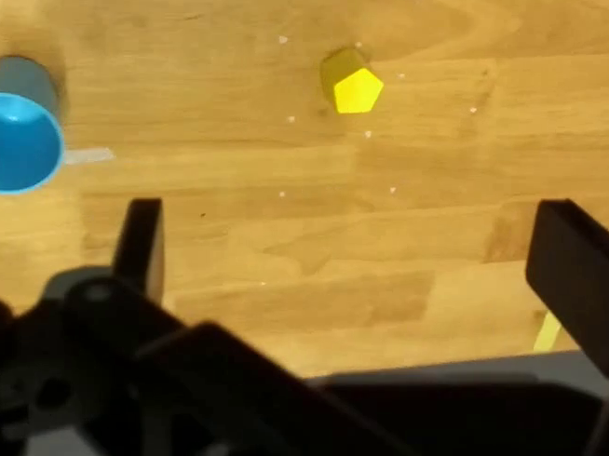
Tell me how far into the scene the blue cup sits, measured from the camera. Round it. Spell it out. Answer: fifty-three centimetres
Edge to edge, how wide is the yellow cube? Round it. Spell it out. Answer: four centimetres
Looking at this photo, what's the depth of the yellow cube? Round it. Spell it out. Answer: fifty-four centimetres
